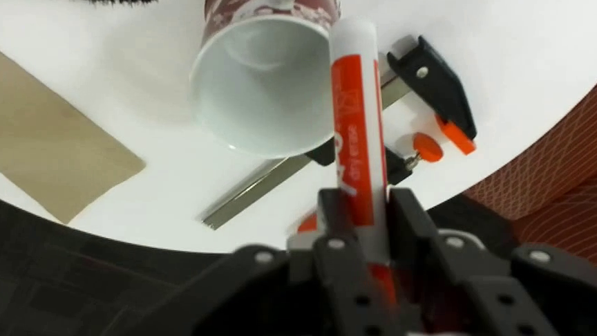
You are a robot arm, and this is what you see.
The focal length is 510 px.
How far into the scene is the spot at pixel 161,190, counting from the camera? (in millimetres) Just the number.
453
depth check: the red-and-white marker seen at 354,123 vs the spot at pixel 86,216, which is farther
spot at pixel 86,216
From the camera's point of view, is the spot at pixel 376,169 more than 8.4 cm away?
yes
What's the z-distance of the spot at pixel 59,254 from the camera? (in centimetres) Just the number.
168
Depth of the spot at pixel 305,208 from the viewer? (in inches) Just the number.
19
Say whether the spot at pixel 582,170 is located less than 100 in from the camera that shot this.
yes
